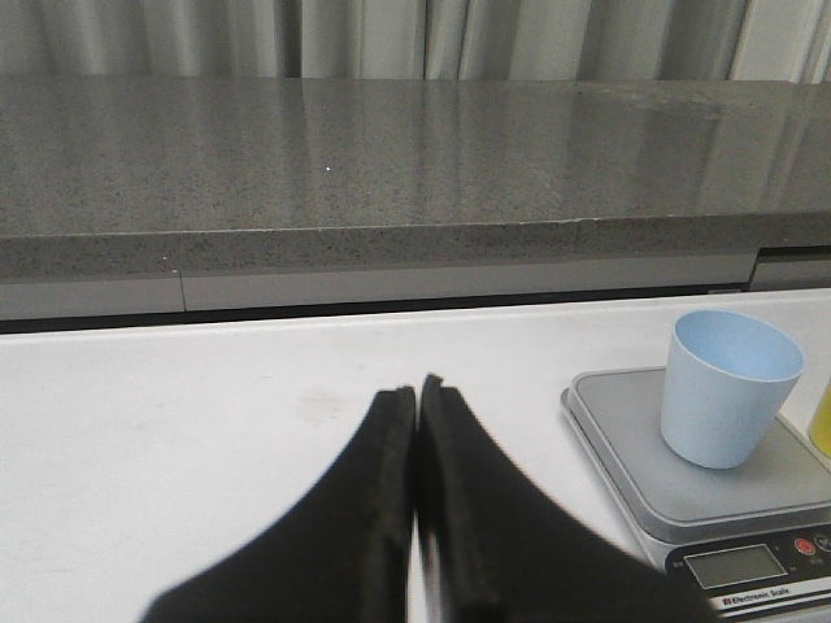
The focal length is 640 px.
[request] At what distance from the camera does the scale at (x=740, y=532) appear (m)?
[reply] about 0.388 m
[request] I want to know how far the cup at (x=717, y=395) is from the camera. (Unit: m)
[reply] about 0.384 m
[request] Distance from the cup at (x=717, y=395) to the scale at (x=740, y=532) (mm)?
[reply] about 85 mm
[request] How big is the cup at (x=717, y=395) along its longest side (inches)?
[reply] about 4.0 in
